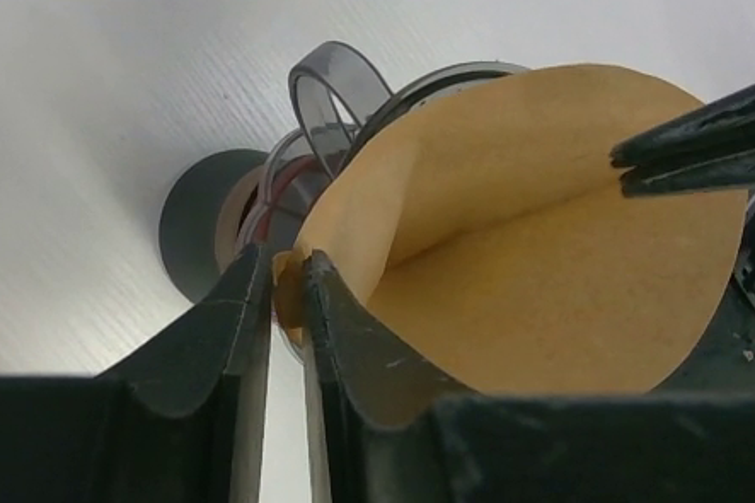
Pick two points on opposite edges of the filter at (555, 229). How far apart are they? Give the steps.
Physical size ≈ 8.9 cm
Edges: (352, 161), (723, 286)
Apparent size = sqrt((723 - 352)^2 + (286 - 161)^2) = 391 px
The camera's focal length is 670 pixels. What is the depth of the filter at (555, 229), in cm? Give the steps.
Depth = focal length * physical size / apparent size = 670 * 8.9 / 391 = 15.3 cm
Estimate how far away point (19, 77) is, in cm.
32.4
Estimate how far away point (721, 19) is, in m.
0.52
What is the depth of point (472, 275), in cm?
17.3
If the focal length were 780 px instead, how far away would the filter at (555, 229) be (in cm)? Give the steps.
Depth = focal length * physical size / apparent size = 780 * 8.9 / 391 = 17.8 cm
